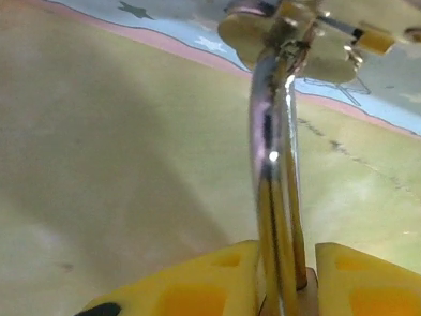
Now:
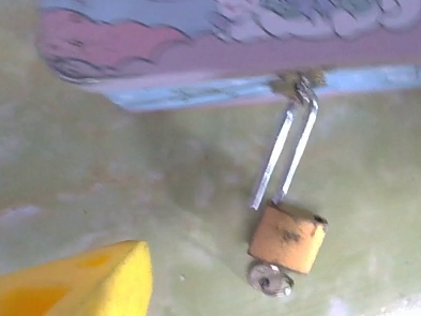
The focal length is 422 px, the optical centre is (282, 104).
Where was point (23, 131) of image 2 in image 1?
out of view
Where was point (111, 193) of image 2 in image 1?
out of view
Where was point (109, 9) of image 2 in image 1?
out of view
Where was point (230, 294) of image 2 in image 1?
out of view
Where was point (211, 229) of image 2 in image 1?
out of view
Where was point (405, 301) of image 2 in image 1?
out of view
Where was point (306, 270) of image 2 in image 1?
out of view
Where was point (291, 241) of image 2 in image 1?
out of view
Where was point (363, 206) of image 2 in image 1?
out of view
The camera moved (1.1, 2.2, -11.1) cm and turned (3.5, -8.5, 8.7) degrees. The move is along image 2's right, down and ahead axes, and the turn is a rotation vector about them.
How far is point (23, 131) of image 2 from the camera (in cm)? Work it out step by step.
Same point in image 1: out of view, so can't triangulate
Depth by eye ≈ 19.6 cm
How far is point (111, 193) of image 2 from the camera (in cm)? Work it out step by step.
Same point in image 1: out of view, so can't triangulate
Depth by eye ≈ 19.6 cm
